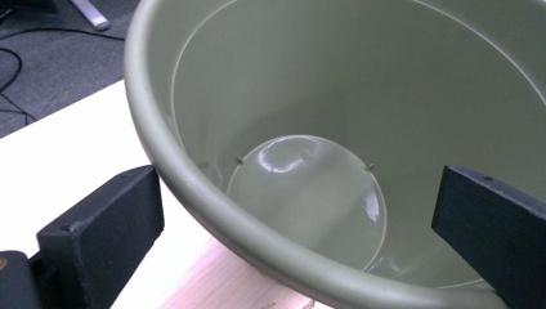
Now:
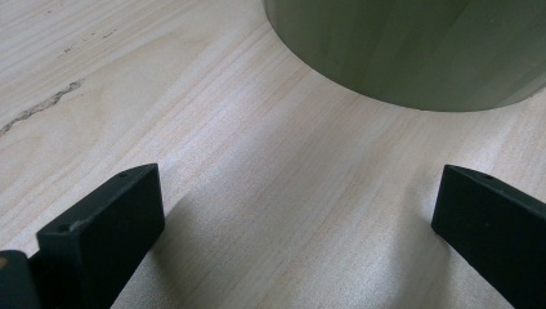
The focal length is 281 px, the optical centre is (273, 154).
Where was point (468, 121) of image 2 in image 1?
out of view
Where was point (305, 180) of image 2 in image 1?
out of view
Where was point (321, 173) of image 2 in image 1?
out of view
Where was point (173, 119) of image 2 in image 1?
out of view
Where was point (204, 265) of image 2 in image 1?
out of view
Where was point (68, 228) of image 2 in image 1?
on the gripper
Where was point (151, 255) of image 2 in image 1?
out of view
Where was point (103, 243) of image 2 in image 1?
on the gripper
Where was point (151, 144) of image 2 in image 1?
out of view
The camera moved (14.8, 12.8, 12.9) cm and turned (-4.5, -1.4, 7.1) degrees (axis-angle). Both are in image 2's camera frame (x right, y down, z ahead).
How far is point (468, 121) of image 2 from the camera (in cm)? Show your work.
Match in image 1: out of view, so can't triangulate
Depth: about 11.8 cm
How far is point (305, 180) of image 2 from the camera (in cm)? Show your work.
Match in image 1: out of view, so can't triangulate
Depth: about 10.6 cm
